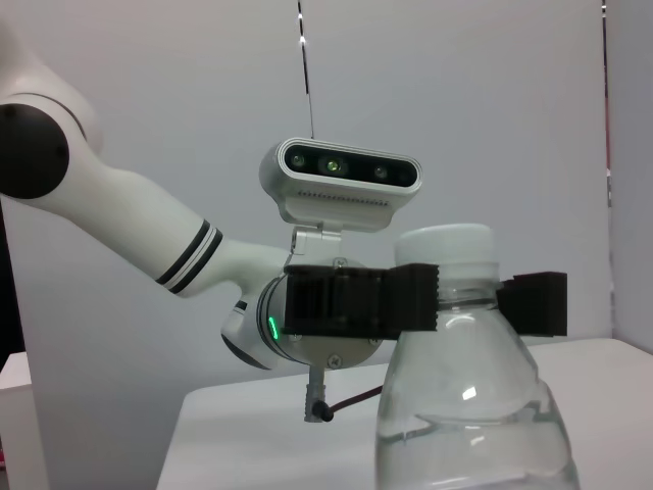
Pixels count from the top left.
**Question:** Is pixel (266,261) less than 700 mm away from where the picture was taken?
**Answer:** yep

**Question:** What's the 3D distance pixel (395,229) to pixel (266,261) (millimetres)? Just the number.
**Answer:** 382

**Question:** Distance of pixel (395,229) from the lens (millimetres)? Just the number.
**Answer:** 852

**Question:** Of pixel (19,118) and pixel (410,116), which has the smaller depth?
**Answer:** pixel (19,118)

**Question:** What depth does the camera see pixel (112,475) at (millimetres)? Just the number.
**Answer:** 846

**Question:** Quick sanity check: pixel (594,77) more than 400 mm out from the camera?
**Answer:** yep

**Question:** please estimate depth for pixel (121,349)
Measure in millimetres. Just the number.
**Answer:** 826

